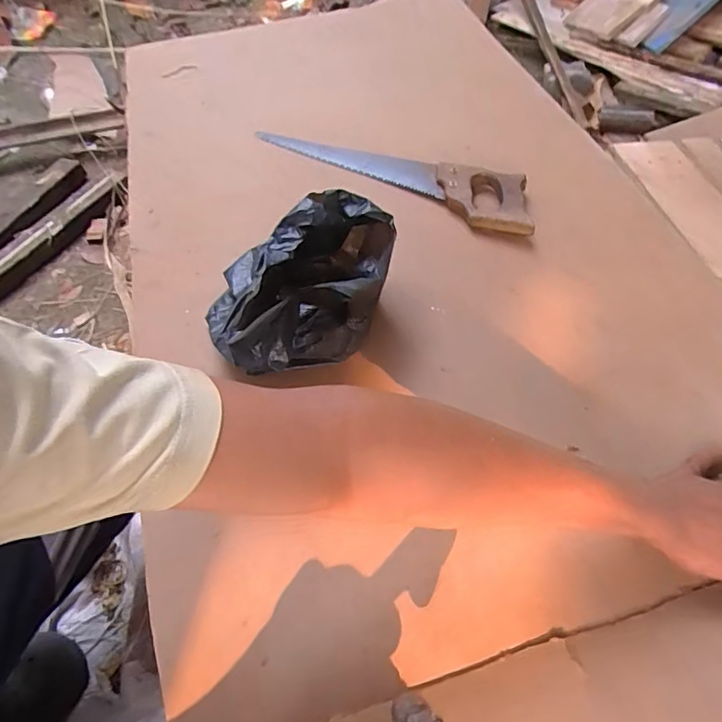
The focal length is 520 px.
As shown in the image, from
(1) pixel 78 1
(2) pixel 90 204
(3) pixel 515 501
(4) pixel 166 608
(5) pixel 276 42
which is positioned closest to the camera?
(3) pixel 515 501

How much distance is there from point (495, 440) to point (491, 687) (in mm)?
187

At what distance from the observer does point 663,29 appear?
132.8 cm

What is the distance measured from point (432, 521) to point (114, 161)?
49.71 inches

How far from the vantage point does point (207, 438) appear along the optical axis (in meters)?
0.243

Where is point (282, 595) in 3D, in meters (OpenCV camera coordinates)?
(-0.062, 0.185, 0.407)

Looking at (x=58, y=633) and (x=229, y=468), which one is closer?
(x=229, y=468)

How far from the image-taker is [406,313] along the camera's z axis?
576 millimetres

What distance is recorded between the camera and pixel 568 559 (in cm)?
41.7

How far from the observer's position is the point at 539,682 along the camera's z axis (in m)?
0.360

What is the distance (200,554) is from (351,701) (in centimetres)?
15.4

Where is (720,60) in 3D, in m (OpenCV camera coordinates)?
(0.900, -0.752, 1.293)

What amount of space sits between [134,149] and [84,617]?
658 millimetres

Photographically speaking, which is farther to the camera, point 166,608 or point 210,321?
point 210,321

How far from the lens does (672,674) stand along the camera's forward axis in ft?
1.145

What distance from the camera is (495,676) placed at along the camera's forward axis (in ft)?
1.215

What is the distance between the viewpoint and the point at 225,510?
26.1cm

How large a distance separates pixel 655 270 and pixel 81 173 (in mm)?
1196

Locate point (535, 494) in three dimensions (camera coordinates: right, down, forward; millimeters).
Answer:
(111, 84, 326)

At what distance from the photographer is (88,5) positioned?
5.467 ft

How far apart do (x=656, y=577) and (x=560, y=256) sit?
0.361 m

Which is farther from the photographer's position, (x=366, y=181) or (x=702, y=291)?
(x=366, y=181)

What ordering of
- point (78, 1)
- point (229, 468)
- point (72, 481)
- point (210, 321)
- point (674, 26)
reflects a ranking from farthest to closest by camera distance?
point (78, 1) > point (674, 26) > point (210, 321) > point (229, 468) > point (72, 481)
